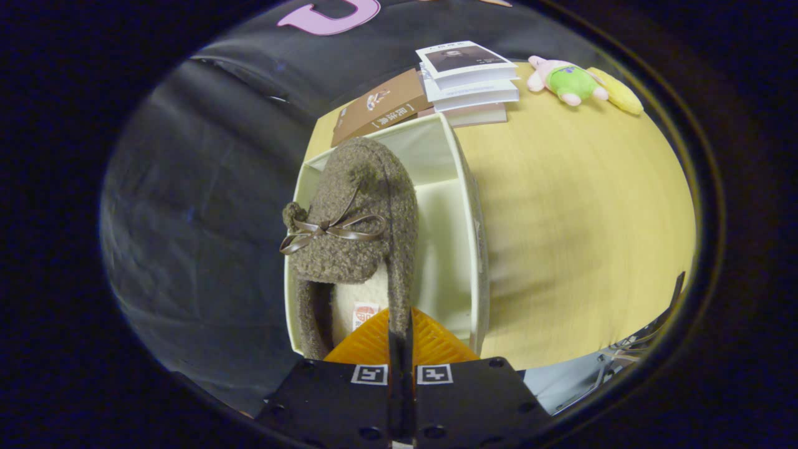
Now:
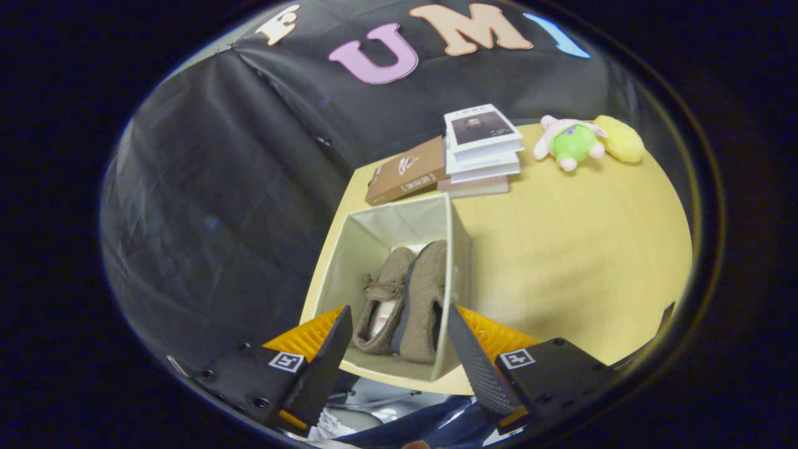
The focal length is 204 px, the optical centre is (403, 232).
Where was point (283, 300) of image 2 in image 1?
[267, 280]
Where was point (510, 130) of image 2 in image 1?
[500, 59]
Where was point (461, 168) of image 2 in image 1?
[445, 95]
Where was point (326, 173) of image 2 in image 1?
[286, 129]
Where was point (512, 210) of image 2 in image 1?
[515, 142]
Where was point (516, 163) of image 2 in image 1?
[513, 91]
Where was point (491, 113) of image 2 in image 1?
[472, 47]
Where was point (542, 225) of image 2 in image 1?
[553, 160]
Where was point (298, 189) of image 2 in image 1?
[256, 153]
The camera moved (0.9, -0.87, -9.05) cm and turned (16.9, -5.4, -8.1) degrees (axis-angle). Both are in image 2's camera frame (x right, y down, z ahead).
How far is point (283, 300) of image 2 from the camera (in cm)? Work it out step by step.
Match in image 1: (267, 280)
Lens distortion: too large to triangulate
Depth ~ 59.9 cm
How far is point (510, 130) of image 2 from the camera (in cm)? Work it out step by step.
Match in image 1: (500, 59)
Lens distortion: too large to triangulate
Depth ~ 38.0 cm
